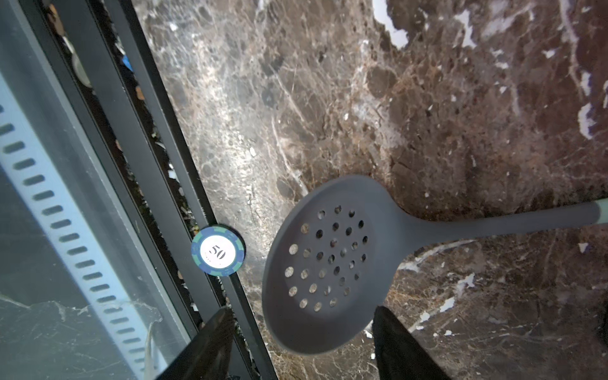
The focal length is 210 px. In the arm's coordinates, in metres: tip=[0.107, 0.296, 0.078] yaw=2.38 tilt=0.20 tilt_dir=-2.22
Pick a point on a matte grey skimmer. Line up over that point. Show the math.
Matte grey skimmer: pixel (329, 263)
Where the gripper would land: (303, 273)
Offset right in the picture ~ 0.016 m
Offset up in the picture ~ -0.001 m
Picture right, in the arm's axes = (cos(yaw), sin(yaw)) = (cos(2.38), sin(2.38)) = (-0.724, 0.690)
Picture up, in the arm's axes = (-sin(yaw), cos(yaw)) = (-0.690, -0.724)
Move = offset right * picture right + offset up * picture up = 0.016 * (-0.724, 0.690) + (-0.001) * (-0.690, -0.724) = (-0.011, 0.012) m
Goal = tip + move = (0.107, 0.296) + (-0.011, 0.012) = (0.096, 0.308) m
Distance to move = sqrt((-0.011)**2 + 0.012**2) = 0.016 m
Lined up already (within 0.02 m)? 0.016 < 0.02, so yes
